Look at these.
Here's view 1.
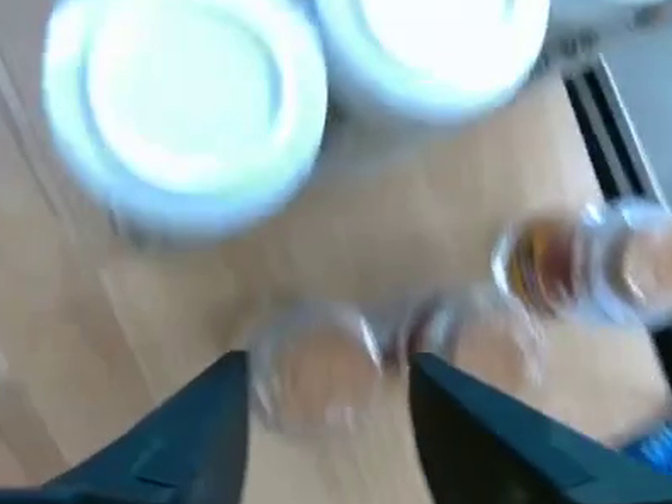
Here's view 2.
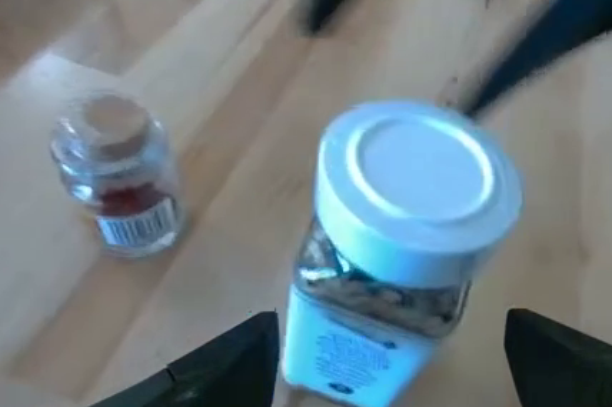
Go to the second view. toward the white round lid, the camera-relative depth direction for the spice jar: closer
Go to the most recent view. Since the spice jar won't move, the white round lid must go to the left in the image to meet it.
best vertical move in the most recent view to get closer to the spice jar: up
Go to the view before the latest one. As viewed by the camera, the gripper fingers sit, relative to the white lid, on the left.
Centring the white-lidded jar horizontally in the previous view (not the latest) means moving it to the right.
